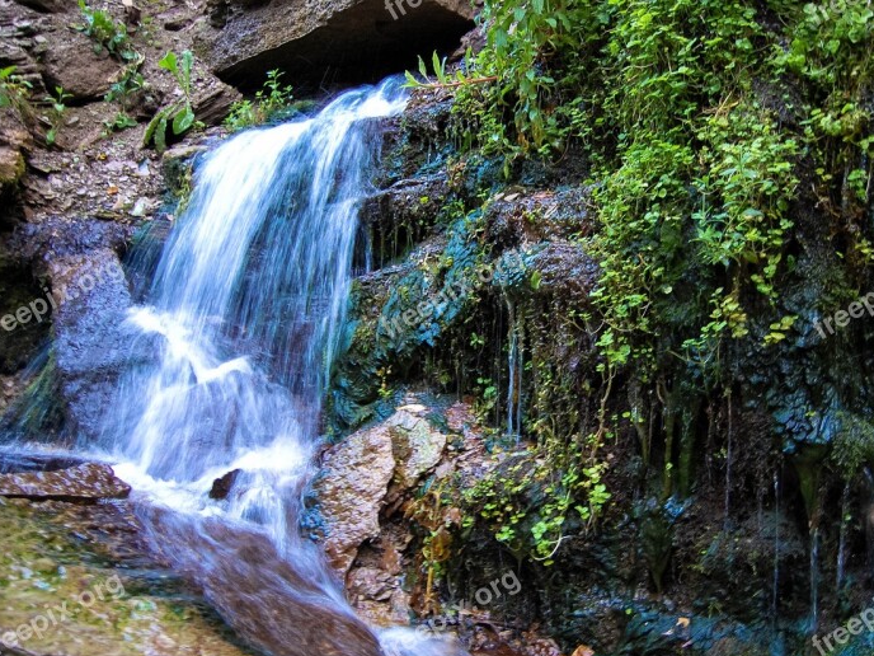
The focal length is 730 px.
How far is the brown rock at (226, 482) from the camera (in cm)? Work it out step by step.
Opposite edges: (236, 468), (219, 500)
True span ≈ 25.7 cm
Apparent span = √((236 - 219)² + (500 - 468)²) = 36 px
Depth = focal length · true span / apparent span = 730 · 25.7 / 36 = 521.1 cm
